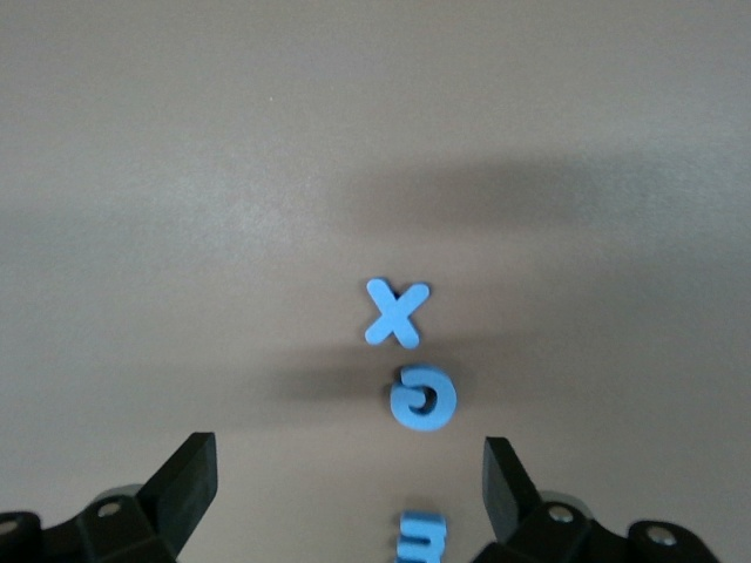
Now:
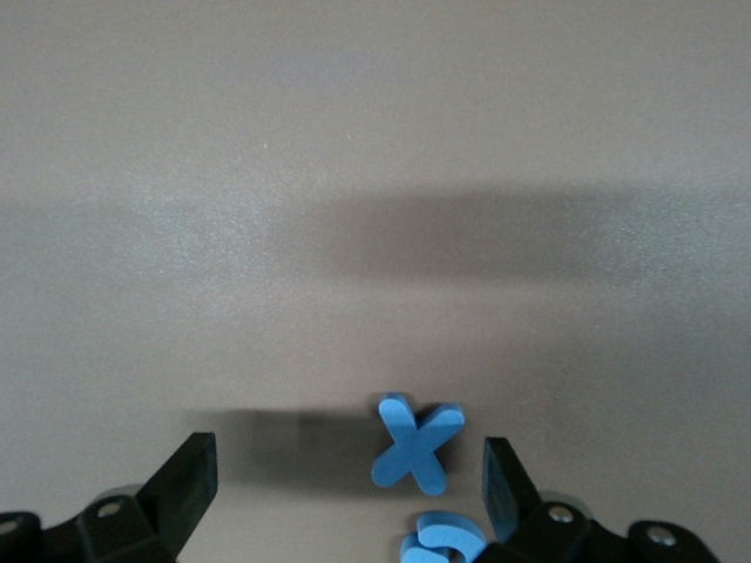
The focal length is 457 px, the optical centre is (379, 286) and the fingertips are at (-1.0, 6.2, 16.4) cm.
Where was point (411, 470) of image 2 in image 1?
[393, 330]
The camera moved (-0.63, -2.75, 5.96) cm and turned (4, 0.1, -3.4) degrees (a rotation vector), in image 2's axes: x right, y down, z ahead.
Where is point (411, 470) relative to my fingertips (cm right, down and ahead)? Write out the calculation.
Same point in image 1: (393, 330)
Lens distortion: small
Corrected for the turn = (393, 330) rotated by (-4, -0.1, 3.4) degrees = (389, 363)
Disparity in y = 363 - 470 = -107 px
Pixels from centre = 363 - 286 = 77 px
Depth = (focal length * move down - pixels from centre * move ahead) / disparity = (457 * (-2.75) - 77 * 5.96) / (-107) = (-1256.75 - 458.92) / (-107) = -1715.67 / (-107) = 16.0 cm
Right of the camera = (x - centre x) * depth / focal length = (411 - 379) * 16.0 / 457 = 1.1 cm
Down from the camera = (y - centre y) * depth / focal length = (470 - 286) * 16.0 / 457 = 6.4 cm
Offset = (right, down, depth) - fingertips = (1.1, 6.4, 16.0) - (-1.0, 6.2, 16.4) = (2.1, 0.2, -0.4) cm
Between the fingers? maybe
